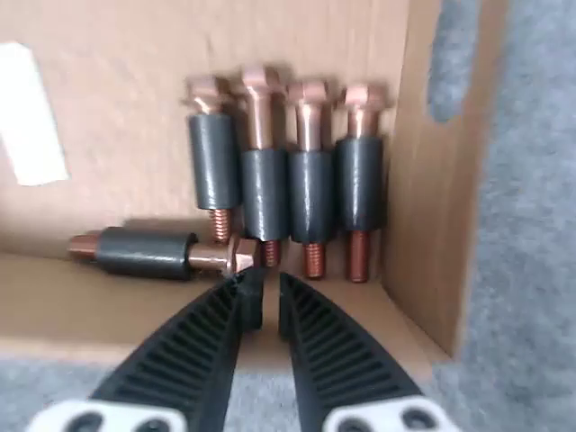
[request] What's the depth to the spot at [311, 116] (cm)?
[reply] 16.5 centimetres.
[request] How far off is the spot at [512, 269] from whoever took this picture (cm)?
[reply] 17.6 centimetres.
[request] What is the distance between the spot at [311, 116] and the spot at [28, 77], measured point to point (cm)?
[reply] 12.1 centimetres.
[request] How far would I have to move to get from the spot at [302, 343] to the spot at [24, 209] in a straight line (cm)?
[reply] 14.1 centimetres.
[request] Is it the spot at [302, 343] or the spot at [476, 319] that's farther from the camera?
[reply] The spot at [476, 319].
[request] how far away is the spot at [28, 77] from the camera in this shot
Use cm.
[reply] 17.3 centimetres.
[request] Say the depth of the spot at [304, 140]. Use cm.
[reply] 16.6 centimetres.
